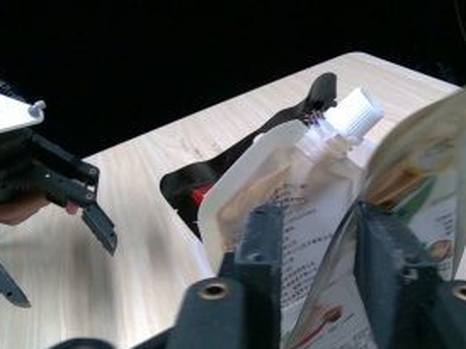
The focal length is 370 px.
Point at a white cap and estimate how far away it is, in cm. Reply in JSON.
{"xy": [354, 114], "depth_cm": 15.8}
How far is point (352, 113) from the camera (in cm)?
15.8
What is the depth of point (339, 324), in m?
0.13
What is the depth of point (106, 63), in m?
0.85
